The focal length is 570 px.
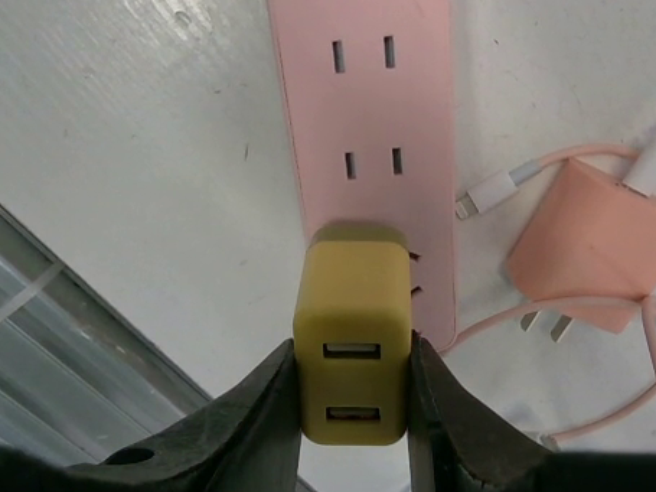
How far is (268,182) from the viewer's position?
187mm

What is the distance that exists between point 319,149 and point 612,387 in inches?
6.16

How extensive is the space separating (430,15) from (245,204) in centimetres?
8.5

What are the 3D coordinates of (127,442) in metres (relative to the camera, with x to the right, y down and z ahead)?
(-0.082, 0.081, 0.235)

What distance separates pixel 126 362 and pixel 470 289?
0.13 metres

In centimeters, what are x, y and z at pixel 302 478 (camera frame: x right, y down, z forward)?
(-0.3, 2.7, 6.4)

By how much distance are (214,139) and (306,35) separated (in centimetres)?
5.4

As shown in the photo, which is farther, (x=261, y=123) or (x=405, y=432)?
(x=261, y=123)

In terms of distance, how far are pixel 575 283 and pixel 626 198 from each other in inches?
1.16

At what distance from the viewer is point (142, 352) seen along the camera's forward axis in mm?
220

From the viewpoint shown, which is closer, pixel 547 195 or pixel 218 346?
pixel 547 195

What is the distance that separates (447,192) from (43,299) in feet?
0.49

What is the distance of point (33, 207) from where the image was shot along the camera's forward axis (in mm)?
195

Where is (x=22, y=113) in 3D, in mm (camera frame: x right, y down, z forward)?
(-92, -40, 182)

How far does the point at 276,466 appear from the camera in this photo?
6.8cm

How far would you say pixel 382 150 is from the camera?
152mm

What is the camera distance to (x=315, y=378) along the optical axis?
11.0cm

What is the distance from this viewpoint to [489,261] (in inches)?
7.68

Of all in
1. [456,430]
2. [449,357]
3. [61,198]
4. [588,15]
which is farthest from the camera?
[449,357]

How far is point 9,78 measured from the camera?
177 mm

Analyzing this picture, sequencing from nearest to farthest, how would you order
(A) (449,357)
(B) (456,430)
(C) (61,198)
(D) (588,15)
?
(B) (456,430), (D) (588,15), (C) (61,198), (A) (449,357)

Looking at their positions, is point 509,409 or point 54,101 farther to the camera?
point 509,409

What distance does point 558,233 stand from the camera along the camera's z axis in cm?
16.7
